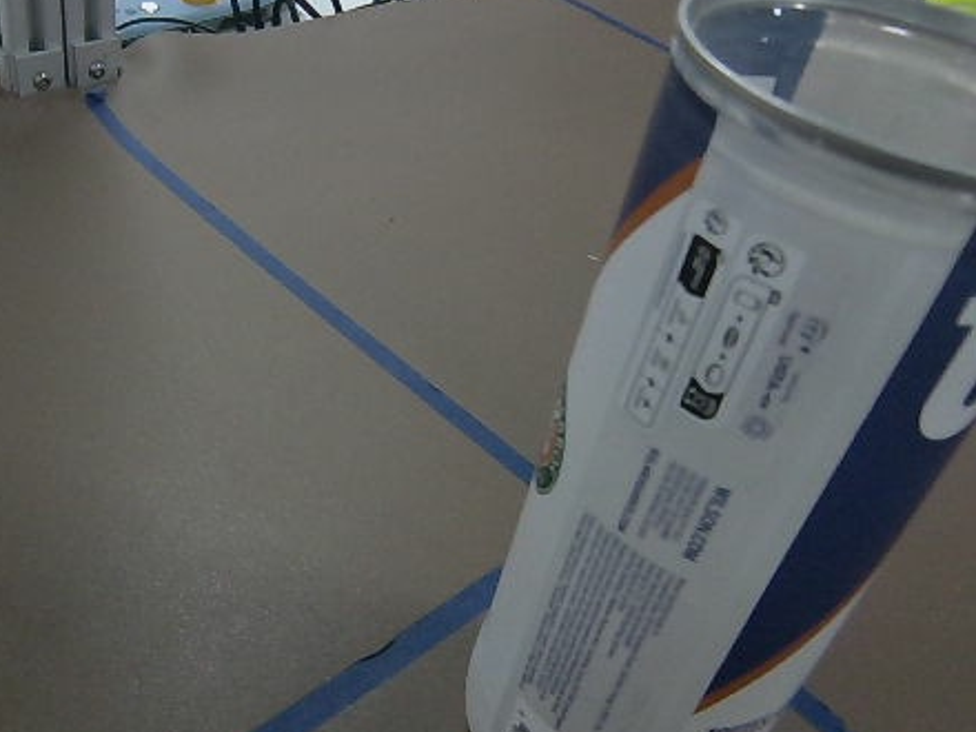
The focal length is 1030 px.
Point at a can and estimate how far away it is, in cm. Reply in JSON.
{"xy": [850, 234], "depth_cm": 14.7}
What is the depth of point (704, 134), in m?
0.16
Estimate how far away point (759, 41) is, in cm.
19.6
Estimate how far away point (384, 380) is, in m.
0.41
